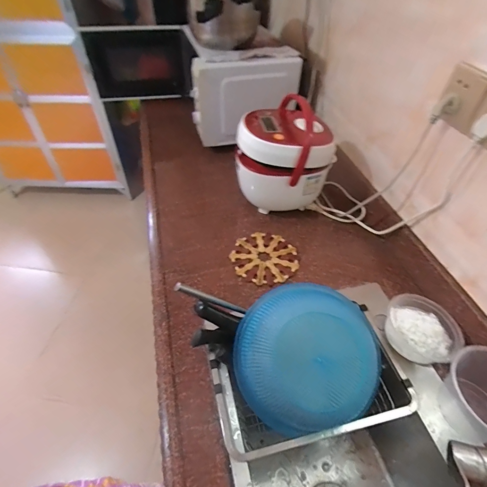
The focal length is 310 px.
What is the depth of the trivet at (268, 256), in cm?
75.4
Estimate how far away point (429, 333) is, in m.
0.558
